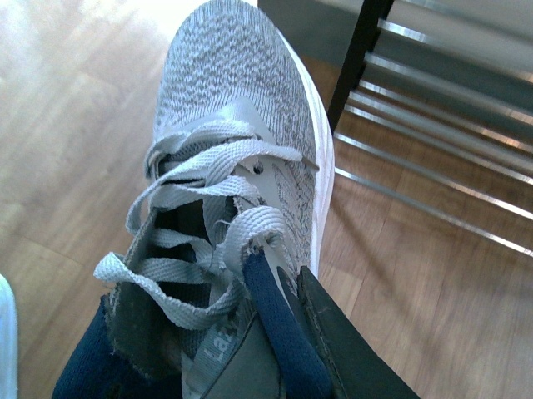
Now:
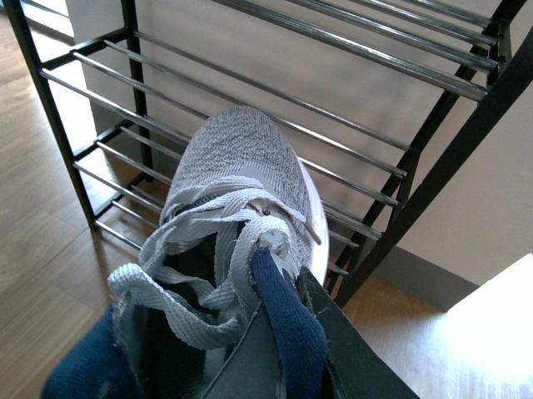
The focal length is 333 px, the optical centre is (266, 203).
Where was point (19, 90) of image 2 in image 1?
out of view
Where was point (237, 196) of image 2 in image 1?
moved
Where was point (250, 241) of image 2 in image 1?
moved
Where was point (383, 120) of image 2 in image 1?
out of view
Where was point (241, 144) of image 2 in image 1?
moved
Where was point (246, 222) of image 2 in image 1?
moved
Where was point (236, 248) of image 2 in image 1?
moved
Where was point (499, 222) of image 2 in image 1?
out of view
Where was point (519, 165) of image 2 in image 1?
out of view
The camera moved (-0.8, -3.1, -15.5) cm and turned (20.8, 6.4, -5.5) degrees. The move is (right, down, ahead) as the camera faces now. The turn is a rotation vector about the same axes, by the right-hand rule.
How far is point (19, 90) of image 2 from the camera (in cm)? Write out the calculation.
Match in image 1: out of view, so can't triangulate
Estimated depth ≈ 98.8 cm
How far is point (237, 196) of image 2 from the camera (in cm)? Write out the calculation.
Match in image 1: it moved, so can't triangulate
Estimated depth ≈ 11.1 cm
